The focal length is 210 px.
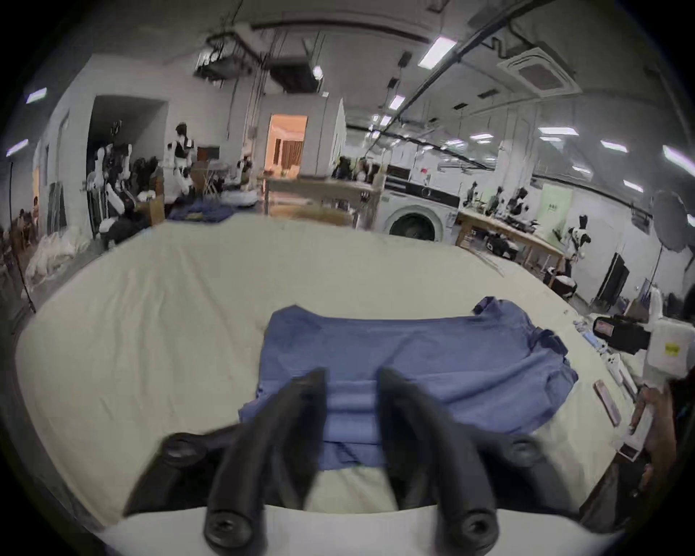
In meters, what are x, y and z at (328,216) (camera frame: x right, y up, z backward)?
(-0.158, 0.520, -1.675)

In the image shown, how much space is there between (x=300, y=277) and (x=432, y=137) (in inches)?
347.63

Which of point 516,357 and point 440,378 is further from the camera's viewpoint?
point 516,357

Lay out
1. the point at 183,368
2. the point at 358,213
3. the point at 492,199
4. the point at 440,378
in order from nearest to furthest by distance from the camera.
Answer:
the point at 183,368
the point at 440,378
the point at 358,213
the point at 492,199

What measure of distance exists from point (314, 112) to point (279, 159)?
5.945ft

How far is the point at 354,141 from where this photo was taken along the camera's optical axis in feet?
21.79

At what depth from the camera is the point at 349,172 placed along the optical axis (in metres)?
2.45

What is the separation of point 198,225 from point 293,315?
660mm

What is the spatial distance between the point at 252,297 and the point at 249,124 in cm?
630.6

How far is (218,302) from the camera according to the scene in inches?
13.23

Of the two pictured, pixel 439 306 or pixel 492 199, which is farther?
pixel 492 199

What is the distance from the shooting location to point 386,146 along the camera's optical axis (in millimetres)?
6593

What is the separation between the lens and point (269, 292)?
395 mm

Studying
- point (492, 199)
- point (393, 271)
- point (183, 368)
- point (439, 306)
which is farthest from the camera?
point (492, 199)

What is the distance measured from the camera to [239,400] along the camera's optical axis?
19.6cm

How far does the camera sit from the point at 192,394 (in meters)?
0.18

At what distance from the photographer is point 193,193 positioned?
256.1 centimetres

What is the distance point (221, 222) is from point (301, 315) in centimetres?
66.5

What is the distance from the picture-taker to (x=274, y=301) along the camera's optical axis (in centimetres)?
37.3

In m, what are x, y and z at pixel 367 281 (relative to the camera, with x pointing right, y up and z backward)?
(0.049, -0.006, -0.509)

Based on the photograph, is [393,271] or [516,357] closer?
[516,357]

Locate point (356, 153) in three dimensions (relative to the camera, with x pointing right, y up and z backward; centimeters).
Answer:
(32.7, 472.6, -686.4)

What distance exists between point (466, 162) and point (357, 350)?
28.024 ft
